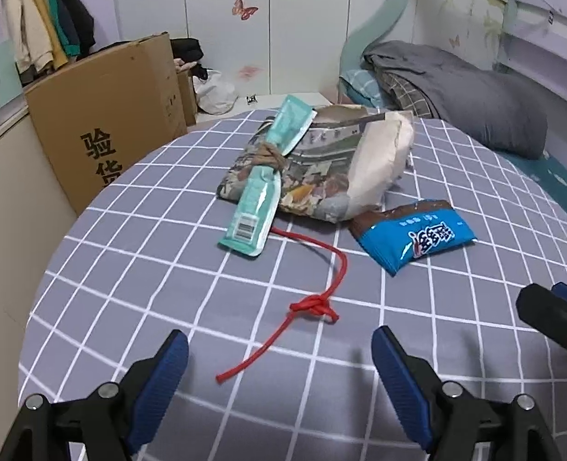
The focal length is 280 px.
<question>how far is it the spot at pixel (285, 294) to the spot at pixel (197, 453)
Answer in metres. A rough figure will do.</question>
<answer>0.10 metres.</answer>
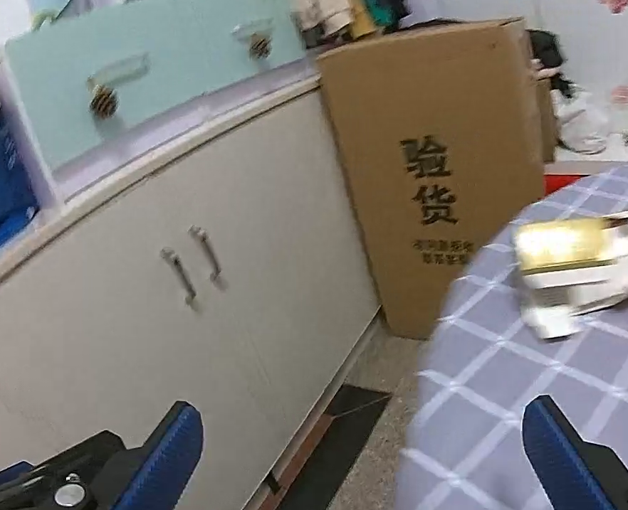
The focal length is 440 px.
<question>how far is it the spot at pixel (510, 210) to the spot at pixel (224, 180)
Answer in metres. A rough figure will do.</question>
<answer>0.61 metres.</answer>
